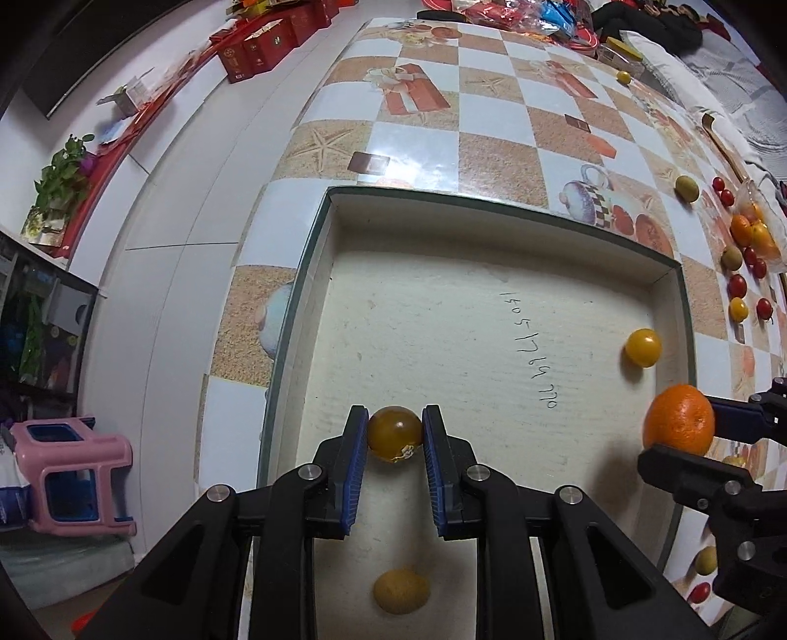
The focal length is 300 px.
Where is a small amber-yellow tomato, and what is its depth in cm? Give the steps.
Pixel: (395, 433)
Opposite edges: (394, 405), (394, 462)
Span in pixels = 462 - 405 = 57 px
True span ≈ 2.3 cm
Depth = focal length × true span / span in pixels = 300 × 2.3 / 57 = 12.1 cm
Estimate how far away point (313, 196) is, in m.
0.17
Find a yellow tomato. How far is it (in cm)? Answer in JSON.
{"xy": [643, 347], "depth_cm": 12.4}
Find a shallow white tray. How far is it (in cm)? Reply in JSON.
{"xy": [492, 217], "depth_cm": 13.6}
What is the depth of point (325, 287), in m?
0.15
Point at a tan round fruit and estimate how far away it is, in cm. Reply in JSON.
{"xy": [401, 591], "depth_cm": 9.9}
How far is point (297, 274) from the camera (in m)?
0.12
